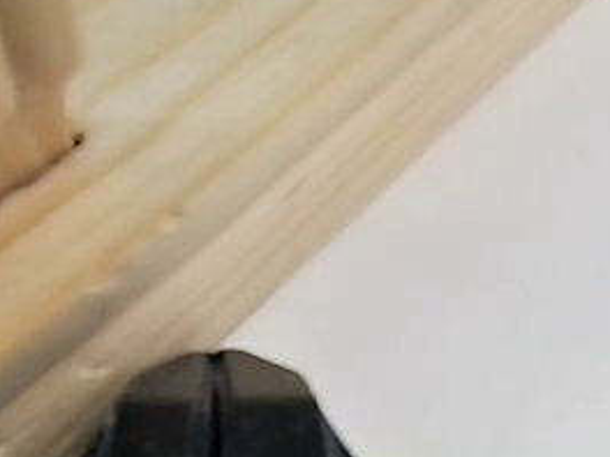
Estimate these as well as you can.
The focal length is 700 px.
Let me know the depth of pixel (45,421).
around 7.6 centimetres
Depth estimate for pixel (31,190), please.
around 8.4 centimetres
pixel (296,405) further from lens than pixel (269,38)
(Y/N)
N
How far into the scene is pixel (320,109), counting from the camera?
around 10.2 centimetres
